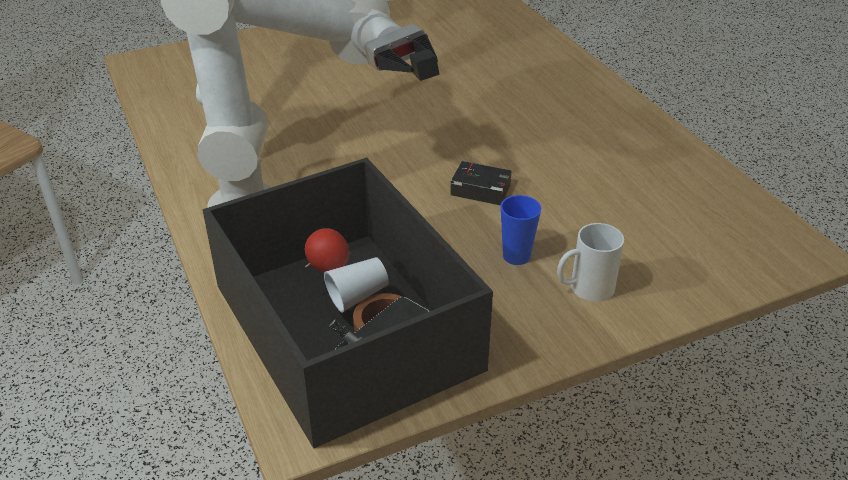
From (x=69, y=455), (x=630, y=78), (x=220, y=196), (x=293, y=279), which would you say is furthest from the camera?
(x=630, y=78)

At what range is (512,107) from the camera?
6.603ft

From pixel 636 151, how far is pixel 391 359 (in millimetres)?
870

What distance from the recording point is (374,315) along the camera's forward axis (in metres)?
1.46

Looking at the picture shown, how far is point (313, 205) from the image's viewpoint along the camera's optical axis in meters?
1.54

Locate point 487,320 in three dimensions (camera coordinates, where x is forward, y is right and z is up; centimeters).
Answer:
(131.8, 9.5, -12.0)

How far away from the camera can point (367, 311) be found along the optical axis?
1444mm

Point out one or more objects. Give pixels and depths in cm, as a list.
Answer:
- mug (593, 263): 146.5 cm
- cube (424, 64): 146.2 cm

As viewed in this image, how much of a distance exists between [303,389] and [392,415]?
6.86 inches

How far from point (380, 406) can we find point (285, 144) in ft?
2.55

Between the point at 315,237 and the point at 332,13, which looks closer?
the point at 315,237

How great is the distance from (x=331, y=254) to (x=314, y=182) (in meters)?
0.15

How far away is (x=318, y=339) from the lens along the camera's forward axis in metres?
1.44

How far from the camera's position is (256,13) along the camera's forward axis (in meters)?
1.46

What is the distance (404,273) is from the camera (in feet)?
5.08

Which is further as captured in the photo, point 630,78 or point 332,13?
point 630,78

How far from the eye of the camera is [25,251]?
261.4 centimetres

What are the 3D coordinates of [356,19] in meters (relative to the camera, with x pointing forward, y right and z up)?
(1.597, -0.122, 0.398)
